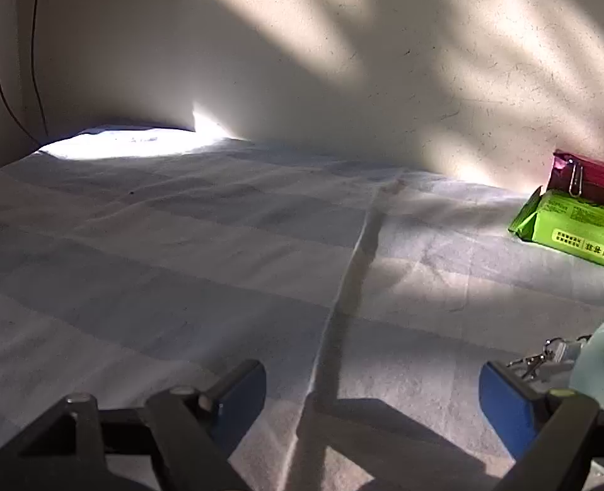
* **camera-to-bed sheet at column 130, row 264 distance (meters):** 0.257
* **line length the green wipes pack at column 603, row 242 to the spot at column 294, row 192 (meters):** 0.223
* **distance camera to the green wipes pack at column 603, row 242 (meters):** 0.261
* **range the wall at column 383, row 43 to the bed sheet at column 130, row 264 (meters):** 0.279
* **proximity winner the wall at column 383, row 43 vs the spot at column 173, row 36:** wall at column 383, row 43
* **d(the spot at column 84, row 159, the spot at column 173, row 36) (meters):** 0.158
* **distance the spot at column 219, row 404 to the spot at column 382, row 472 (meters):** 0.074
